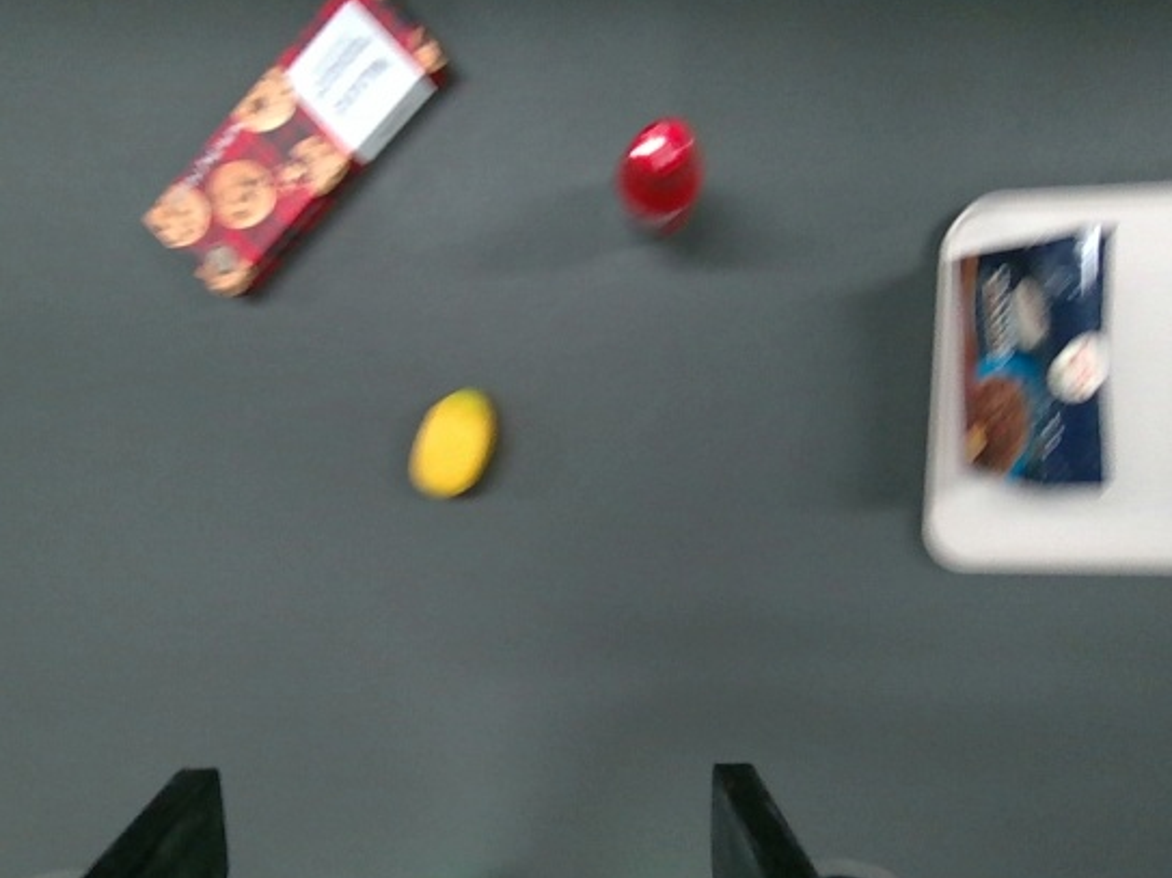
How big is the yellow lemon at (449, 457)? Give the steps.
True size ≈ 8.4 cm
Edge pixels: (436, 497), (472, 389)
Size in pixels = √((472 − 436)² + (497 − 389)²) = 114 px
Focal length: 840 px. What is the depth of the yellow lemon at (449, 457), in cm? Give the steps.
Distance = focal length × true size / size in pixels = 840 × 8.4 / 114 = 61.9 cm
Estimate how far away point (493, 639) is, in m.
0.65
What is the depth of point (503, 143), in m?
0.58
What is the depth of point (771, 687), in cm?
64.1
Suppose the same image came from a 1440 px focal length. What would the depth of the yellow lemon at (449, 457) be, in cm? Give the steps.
Distance = focal length × true size / size in pixels = 1440 × 8.4 / 114 = 106.1 cm
